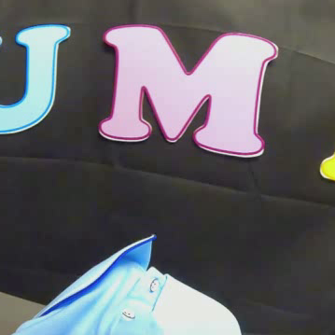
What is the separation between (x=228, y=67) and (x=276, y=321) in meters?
0.844

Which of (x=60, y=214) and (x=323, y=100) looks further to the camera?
(x=60, y=214)

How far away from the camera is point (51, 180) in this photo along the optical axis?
2.375 feet

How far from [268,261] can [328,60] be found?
61.1 centimetres

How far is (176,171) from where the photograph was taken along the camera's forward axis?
2.313ft

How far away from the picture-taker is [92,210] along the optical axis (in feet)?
2.434

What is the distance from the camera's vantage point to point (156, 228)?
747 mm

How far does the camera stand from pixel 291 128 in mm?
658

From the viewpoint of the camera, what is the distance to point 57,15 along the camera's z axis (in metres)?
0.606

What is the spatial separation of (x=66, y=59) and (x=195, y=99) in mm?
305

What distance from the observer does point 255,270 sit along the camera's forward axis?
0.766 meters

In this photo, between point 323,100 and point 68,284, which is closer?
point 323,100

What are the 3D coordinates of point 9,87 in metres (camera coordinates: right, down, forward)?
(-0.367, -0.243, 0.657)

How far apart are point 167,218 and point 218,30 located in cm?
52.4

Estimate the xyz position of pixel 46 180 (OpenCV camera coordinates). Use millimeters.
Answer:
(-298, 28, 725)

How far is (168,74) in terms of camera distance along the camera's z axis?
25.35 inches

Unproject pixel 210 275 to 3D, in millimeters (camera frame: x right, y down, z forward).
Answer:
(123, 331, 777)

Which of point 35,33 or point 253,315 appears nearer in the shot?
point 35,33

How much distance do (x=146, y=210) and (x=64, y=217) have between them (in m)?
0.218

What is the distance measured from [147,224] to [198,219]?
0.126 metres

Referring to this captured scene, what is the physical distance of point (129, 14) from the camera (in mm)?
606
